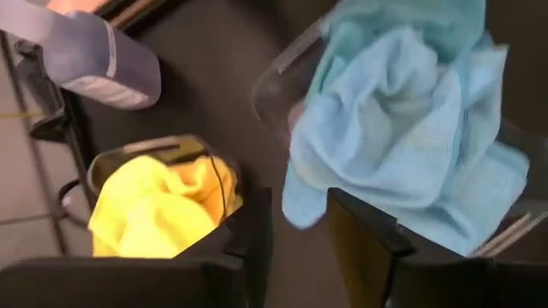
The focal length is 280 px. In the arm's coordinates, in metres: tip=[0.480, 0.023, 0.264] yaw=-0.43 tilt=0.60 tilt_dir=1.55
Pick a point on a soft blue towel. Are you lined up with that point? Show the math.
Soft blue towel: pixel (396, 127)
Going straight down, the gripper lands at: (339, 210)
Offset right in the picture ≈ 0.057 m
Offset up in the picture ≈ 0.066 m
Picture right, in the arm's axes = (cos(yaw), sin(yaw)) = (cos(-0.43), sin(-0.43)) = (0.909, -0.417)
Picture up, in the arm's axes = (-sin(yaw), cos(yaw)) = (0.417, 0.909)
Move = offset right × picture right + offset up × picture up = 0.057 × (0.909, -0.417) + 0.066 × (0.417, 0.909) = (0.079, 0.036) m
Target = tip + move = (0.480, 0.023) + (0.079, 0.036) = (0.559, 0.059) m
Distance to move = √(0.079² + 0.036²) = 0.087 m
Lined up (within 0.02 m)? 0.087 ≥ 0.02, so no
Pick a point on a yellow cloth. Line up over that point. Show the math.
Yellow cloth: pixel (158, 210)
Going straight down, the gripper lands at: (339, 210)
Offset right in the picture ≈ -0.180 m
Offset up in the picture ≈ -0.001 m
Picture right, in the arm's axes = (cos(yaw), sin(yaw)) = (cos(-0.43), sin(-0.43)) = (0.909, -0.417)
Picture up, in the arm's axes = (-sin(yaw), cos(yaw)) = (0.417, 0.909)
Move = offset right × picture right + offset up × picture up = -0.180 × (0.909, -0.417) + (-0.001) × (0.417, 0.909) = (-0.164, 0.074) m
Target = tip + move = (0.480, 0.023) + (-0.164, 0.074) = (0.316, 0.097) m
Distance to move = √((-0.164)² + 0.074²) = 0.180 m
Lined up before the move (within 0.02 m)? 0.180 ≥ 0.02, so no
